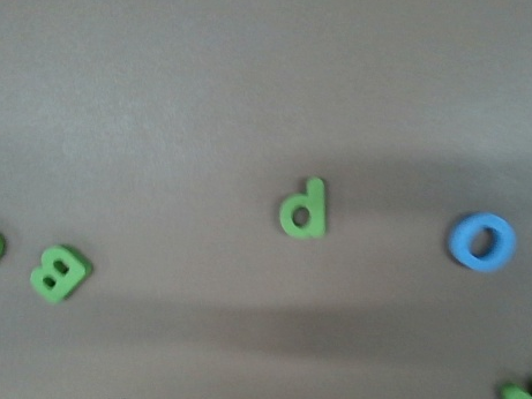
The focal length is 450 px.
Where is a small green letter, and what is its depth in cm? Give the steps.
Location: (64, 268)
Edges: (37, 292), (78, 251)
Size in the image = sqrt((78 - 37)^2 + (292 - 251)^2) = 58 px
Real size: about 3.6 cm
Distance from the camera = focal length * real size / size in the image = 450 * 3.6 / 58 = 27.9 cm
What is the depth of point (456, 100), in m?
0.25
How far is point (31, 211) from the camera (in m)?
0.26
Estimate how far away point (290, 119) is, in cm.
24.9
